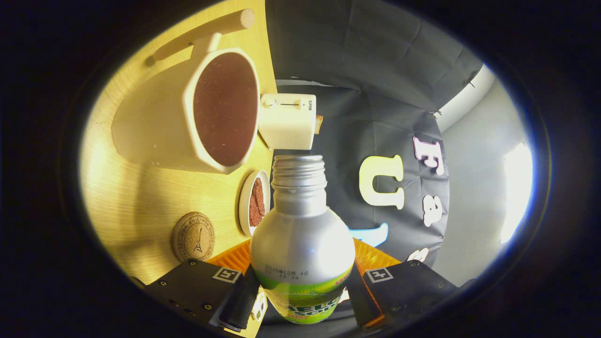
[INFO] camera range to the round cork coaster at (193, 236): 146mm
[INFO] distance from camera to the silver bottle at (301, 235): 74mm
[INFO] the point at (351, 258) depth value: 80mm
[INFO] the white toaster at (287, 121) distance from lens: 335mm
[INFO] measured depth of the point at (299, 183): 79mm
